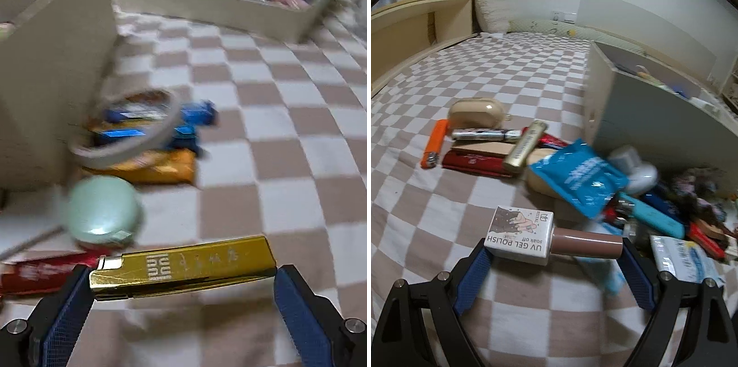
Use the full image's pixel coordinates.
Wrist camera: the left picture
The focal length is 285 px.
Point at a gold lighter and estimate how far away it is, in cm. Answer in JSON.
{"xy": [184, 269], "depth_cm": 11.1}
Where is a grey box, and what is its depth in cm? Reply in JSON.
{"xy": [0, 108], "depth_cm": 12.9}
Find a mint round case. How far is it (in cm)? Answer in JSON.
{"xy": [105, 211], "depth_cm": 16.7}
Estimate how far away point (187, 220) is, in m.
0.170
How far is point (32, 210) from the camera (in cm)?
18.1
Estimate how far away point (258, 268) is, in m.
0.112
